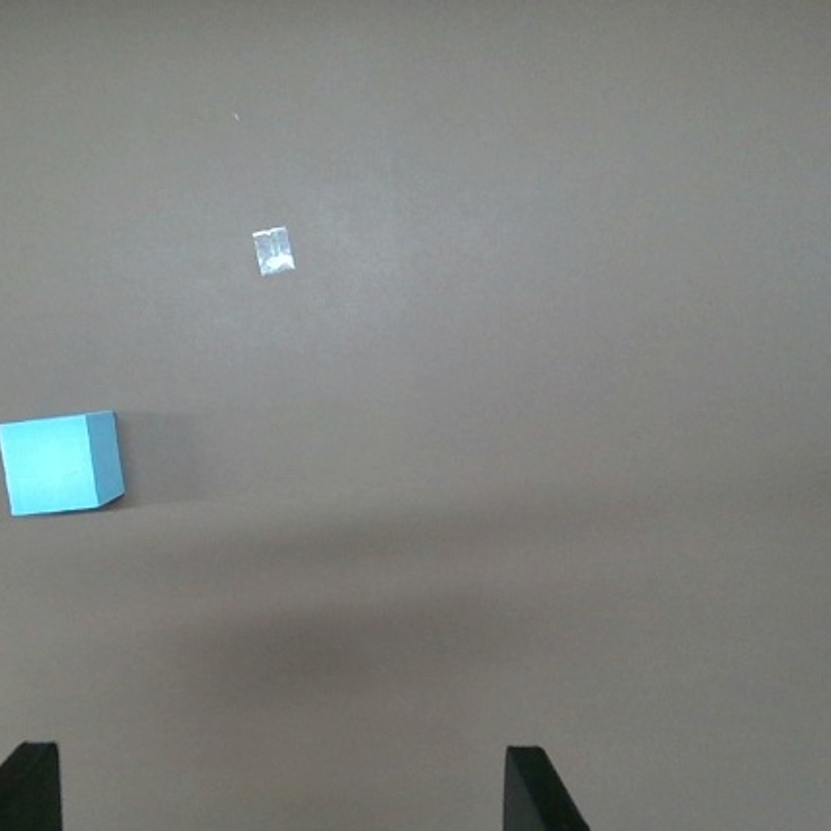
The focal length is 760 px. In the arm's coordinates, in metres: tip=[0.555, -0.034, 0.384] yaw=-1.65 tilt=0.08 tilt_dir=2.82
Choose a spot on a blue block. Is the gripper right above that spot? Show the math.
Blue block: at (61, 462)
Going straight down, the gripper lands at: (328, 475)
Offset right in the picture ≈ -0.170 m
Offset up in the picture ≈ 0.021 m
Picture right, in the arm's axes = (cos(yaw), sin(yaw)) = (cos(-1.65), sin(-1.65)) = (-0.079, -0.997)
Picture up, in the arm's axes = (-sin(yaw), cos(yaw)) = (0.997, -0.079)
Move = offset right * picture right + offset up * picture up = -0.170 * (-0.079, -0.997) + 0.021 * (0.997, -0.079) = (0.034, 0.168) m
New position = tip + move = (0.555, -0.034) + (0.034, 0.168) = (0.589, 0.134) m
Length of the move = sqrt(0.034^2 + 0.168^2) = 0.171 m
Lined up (within 0.02 m)? 0.171 >= 0.02, so no
